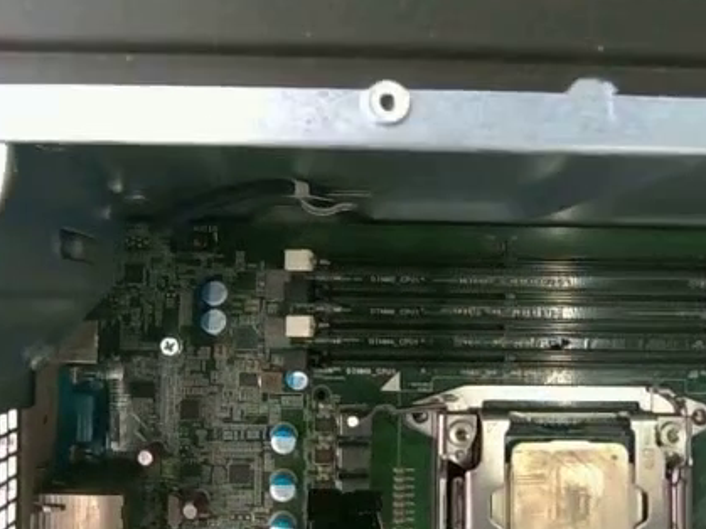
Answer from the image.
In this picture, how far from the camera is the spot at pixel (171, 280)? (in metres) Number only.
0.217

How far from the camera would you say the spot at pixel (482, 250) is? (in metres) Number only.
0.226

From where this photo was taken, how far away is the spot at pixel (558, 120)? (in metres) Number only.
0.076

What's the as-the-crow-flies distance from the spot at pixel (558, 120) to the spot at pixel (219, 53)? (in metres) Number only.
0.038

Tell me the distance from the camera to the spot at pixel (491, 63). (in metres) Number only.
0.075

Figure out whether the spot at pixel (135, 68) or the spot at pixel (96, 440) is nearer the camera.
spot at pixel (135, 68)

